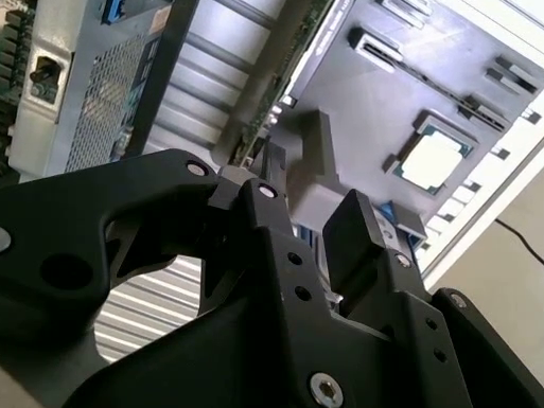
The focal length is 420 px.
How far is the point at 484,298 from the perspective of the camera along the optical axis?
1.55 metres

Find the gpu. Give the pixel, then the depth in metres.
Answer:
(297, 53), 0.268 metres

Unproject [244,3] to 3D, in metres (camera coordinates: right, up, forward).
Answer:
(-0.021, 0.152, 0.317)

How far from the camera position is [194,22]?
32.6 centimetres

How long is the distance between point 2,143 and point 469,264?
4.863 feet

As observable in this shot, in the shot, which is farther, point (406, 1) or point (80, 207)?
point (406, 1)

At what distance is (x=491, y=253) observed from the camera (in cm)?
144.8

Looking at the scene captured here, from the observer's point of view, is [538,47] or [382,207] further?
[382,207]

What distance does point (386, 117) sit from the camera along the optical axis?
350 mm

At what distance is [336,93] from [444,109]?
93 mm

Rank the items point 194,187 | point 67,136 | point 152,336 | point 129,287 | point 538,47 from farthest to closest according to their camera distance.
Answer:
point 152,336 > point 129,287 > point 538,47 > point 67,136 > point 194,187

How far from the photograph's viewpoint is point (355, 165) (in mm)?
376

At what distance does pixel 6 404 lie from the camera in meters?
0.06

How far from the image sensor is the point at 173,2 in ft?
0.99

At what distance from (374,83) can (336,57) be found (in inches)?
1.49

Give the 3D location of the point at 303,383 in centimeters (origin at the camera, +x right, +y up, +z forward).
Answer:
(0.5, -2.6, 6.0)

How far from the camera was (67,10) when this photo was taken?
0.17m

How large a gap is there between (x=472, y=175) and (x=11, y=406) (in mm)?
396
